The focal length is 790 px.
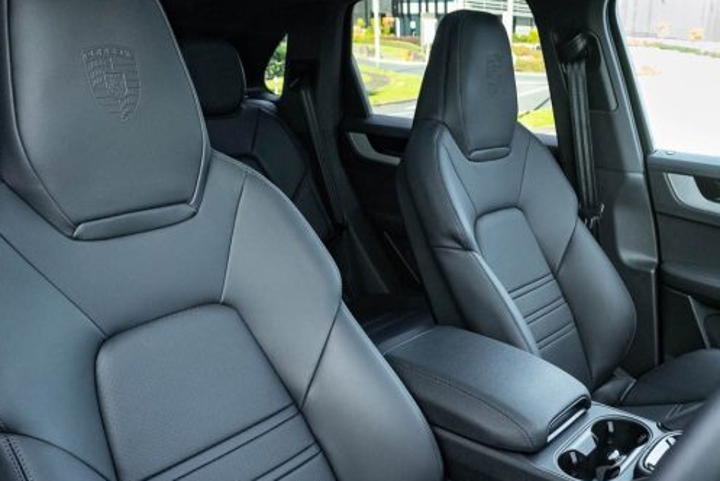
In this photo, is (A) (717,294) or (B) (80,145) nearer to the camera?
(B) (80,145)

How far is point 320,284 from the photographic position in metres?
1.44

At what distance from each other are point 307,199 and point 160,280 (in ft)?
7.15

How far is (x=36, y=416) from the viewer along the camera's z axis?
3.53ft

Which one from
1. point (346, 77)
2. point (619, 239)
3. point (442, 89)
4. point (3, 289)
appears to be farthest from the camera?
point (346, 77)

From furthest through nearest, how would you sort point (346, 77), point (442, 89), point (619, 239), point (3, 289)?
point (346, 77) → point (619, 239) → point (442, 89) → point (3, 289)

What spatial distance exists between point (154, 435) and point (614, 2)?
83.9 inches

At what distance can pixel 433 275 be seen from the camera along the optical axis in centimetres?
222

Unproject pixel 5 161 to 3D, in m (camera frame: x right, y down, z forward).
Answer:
(-0.50, -0.11, 1.23)

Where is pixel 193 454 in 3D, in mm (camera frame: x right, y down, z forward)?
(-256, 336, 1254)

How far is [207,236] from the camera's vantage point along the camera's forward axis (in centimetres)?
142

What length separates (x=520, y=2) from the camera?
9.35 feet

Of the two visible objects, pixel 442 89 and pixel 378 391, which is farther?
pixel 442 89

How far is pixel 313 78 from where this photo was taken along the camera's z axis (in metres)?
3.58

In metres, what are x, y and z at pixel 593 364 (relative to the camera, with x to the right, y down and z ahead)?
(0.74, 0.39, 2.41)

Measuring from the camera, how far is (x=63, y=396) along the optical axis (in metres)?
1.13

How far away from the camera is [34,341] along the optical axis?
3.74 ft

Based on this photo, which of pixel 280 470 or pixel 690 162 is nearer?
pixel 280 470

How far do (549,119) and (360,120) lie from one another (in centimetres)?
93

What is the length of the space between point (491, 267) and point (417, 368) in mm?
579

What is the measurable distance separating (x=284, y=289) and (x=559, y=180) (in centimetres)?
136

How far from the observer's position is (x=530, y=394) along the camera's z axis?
5.27ft

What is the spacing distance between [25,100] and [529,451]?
1041 millimetres
